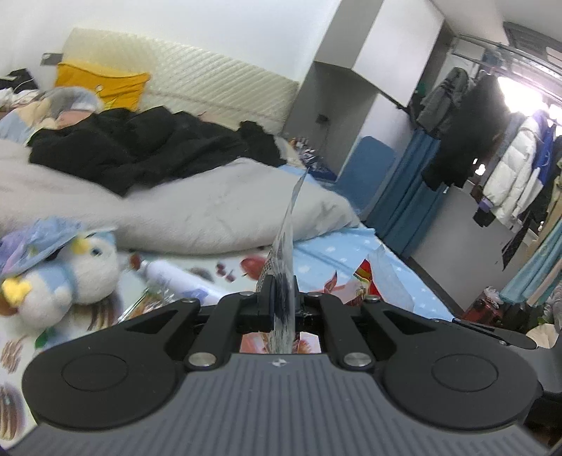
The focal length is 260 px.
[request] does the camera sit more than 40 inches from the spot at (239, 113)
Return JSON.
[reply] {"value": true}
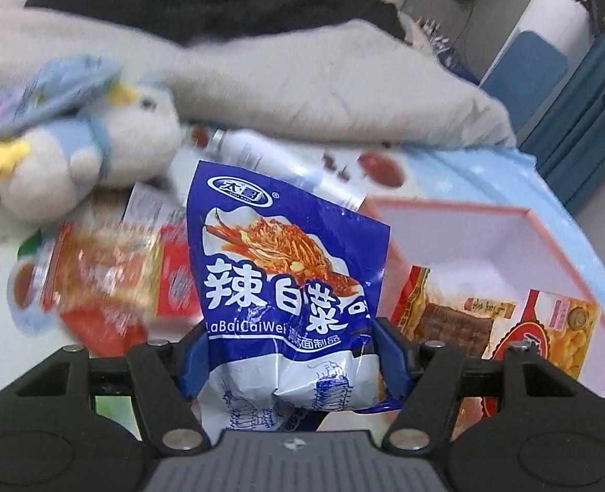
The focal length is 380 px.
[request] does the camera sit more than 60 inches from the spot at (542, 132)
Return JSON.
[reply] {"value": true}
